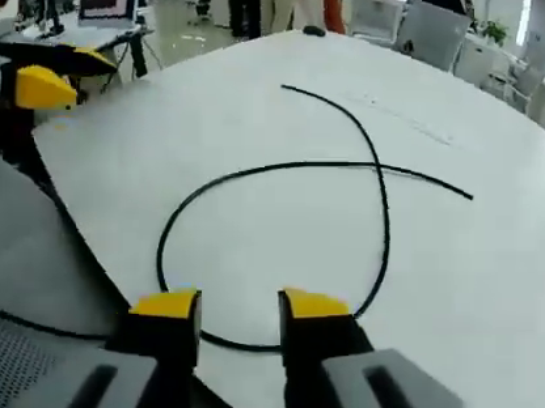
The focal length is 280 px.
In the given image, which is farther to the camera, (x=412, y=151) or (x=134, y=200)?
(x=412, y=151)

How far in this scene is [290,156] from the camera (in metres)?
0.355

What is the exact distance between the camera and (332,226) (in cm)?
29.0

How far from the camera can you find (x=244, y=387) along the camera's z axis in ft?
0.633

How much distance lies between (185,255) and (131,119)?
0.289m

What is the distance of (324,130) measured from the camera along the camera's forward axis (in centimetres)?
38.7

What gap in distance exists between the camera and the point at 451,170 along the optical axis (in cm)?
33.7

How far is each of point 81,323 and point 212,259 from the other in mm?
151

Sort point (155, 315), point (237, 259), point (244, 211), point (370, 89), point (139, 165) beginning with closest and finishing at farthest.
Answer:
point (155, 315) → point (237, 259) → point (244, 211) → point (139, 165) → point (370, 89)

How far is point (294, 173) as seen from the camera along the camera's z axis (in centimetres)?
33.6

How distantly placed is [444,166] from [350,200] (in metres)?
0.168

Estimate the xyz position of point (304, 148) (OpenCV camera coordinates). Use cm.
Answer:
(4.4, -7.4, 36.4)

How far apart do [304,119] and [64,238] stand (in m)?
0.375

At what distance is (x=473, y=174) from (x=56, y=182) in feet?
2.056

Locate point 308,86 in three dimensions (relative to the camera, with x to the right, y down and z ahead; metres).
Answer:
(0.068, -0.209, 0.465)

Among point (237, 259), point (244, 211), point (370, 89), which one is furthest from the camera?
point (370, 89)

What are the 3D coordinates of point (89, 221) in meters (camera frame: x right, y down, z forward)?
(-0.224, 0.028, 0.289)

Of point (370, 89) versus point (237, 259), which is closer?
point (237, 259)

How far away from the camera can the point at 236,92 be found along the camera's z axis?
45.5cm

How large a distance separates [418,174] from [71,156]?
20.67 inches

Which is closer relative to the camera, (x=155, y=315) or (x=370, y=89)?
(x=155, y=315)

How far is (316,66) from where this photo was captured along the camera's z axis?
0.519 m

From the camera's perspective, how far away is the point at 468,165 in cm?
34.3
